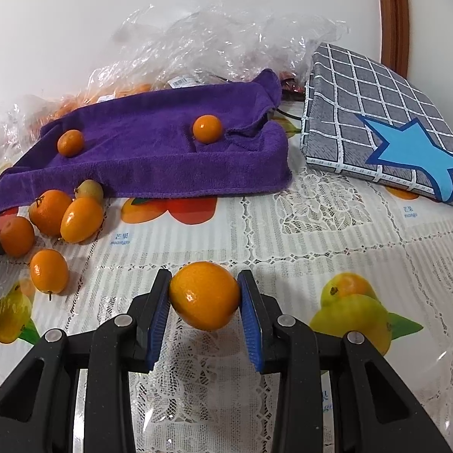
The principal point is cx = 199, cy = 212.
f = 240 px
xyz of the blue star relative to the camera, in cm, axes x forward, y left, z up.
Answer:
(21.4, -22.5, 11.9)
